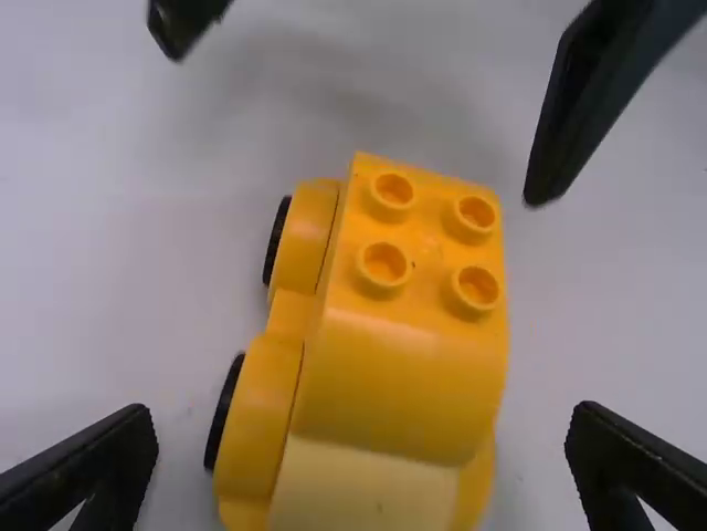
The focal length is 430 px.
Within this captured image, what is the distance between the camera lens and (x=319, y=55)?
197 millimetres

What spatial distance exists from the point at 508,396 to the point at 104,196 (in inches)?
5.51

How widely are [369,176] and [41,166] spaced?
11.3 centimetres

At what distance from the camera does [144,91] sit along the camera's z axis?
16.0 cm

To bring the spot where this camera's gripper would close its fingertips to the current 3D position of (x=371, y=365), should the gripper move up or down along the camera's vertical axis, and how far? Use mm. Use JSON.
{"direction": "up", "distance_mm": 19}

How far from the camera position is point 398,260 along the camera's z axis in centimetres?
7.6

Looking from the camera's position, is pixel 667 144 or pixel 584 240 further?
pixel 667 144

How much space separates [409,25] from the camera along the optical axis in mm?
230

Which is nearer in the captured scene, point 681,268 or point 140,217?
point 140,217

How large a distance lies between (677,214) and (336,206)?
0.182 metres

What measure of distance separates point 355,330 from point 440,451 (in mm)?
27

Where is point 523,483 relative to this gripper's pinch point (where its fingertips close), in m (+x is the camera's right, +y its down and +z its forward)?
(0.044, 0.025, 0.025)

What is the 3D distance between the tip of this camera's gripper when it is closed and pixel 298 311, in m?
0.031

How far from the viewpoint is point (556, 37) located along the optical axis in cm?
26.6

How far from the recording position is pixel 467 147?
0.189 metres

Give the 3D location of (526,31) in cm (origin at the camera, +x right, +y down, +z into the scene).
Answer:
(9.9, -14.5, 26.0)

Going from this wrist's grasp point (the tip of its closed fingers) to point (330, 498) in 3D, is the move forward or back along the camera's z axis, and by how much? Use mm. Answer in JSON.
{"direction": "back", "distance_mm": 21}

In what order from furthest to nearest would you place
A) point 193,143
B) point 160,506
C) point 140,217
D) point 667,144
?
1. point 667,144
2. point 193,143
3. point 140,217
4. point 160,506

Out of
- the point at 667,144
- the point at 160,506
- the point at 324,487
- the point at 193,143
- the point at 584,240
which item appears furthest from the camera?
the point at 667,144

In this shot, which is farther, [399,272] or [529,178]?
[529,178]

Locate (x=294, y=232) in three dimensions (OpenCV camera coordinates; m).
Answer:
(-0.017, -0.009, 0.106)

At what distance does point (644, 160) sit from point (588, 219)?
6.8cm

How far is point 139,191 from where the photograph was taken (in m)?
0.137

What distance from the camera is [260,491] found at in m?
0.082

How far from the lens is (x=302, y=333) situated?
0.100m

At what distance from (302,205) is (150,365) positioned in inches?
2.26

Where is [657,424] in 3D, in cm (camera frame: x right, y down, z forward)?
(9.7, 5.1, 14.0)
